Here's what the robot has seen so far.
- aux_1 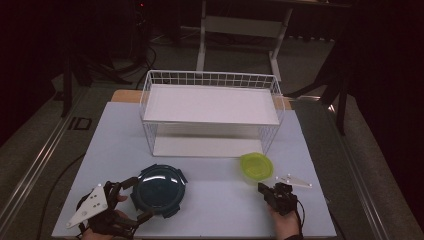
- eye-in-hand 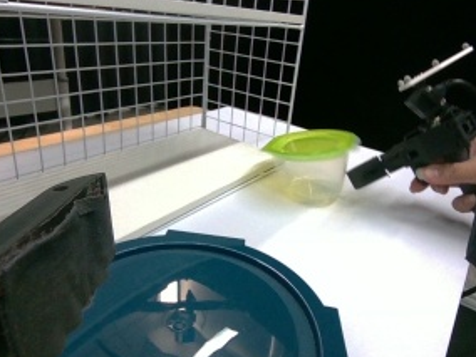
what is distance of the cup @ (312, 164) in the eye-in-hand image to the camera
Maybe 40.4cm.
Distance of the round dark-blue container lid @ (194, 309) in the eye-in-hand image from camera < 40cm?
yes
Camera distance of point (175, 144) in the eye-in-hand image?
50.5cm from the camera.
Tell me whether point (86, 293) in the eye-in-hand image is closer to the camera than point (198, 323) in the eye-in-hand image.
yes
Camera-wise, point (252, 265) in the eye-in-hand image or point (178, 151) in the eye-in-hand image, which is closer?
Point (252, 265) in the eye-in-hand image, by the look of it.
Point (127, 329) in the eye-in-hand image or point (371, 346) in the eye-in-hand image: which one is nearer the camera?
The closer one is point (127, 329) in the eye-in-hand image.
